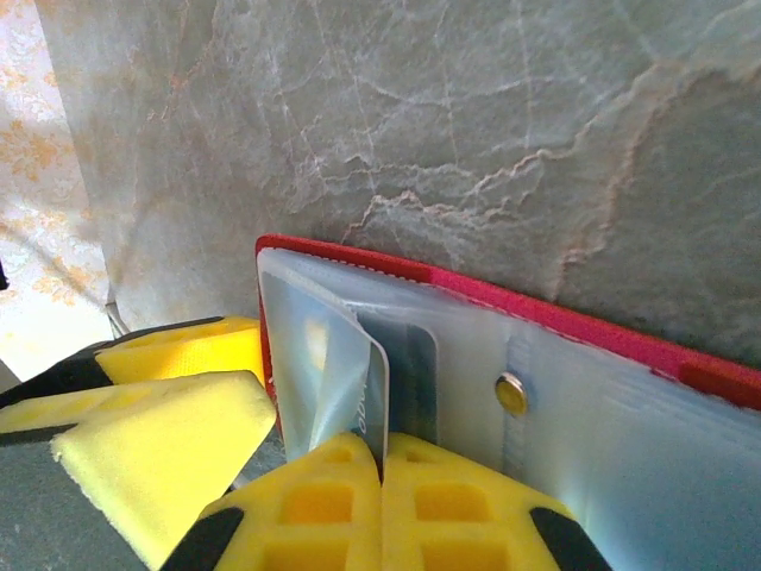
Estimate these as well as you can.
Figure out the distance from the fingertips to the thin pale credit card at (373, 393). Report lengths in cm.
1.7 cm
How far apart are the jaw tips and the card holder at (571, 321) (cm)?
4.9 cm
